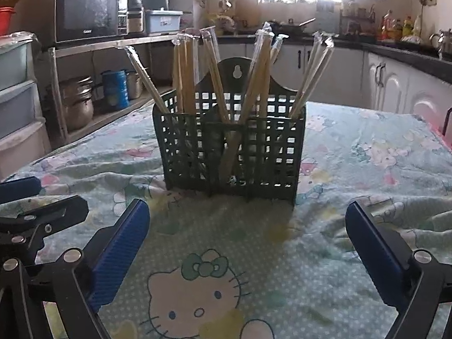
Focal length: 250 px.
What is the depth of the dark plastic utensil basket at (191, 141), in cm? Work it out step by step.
Actual size ~ 17.6 cm
Edges: (155, 128), (303, 142)
Apparent size = sqrt((303 - 155)**2 + (142 - 128)**2) = 149 px
Distance from the camera = focal length * actual size / apparent size = 250 * 17.6 / 149 = 29.5 cm
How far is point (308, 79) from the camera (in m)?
0.245
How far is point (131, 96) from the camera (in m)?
1.326
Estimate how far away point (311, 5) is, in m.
1.990
